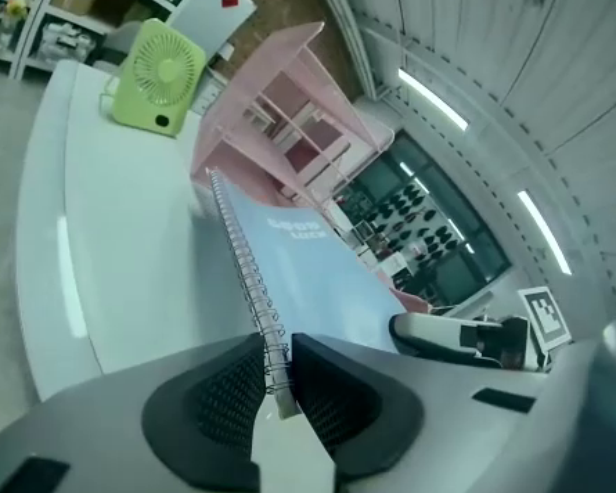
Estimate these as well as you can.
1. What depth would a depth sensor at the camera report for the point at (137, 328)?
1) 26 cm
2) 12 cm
2
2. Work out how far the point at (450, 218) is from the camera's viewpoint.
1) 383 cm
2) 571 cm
1
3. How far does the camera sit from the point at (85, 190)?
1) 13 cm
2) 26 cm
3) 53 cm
1
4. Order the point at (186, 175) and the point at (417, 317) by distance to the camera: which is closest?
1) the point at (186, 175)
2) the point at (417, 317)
2
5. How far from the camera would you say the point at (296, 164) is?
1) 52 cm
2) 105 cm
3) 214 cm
1
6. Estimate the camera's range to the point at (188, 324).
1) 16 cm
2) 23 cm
1
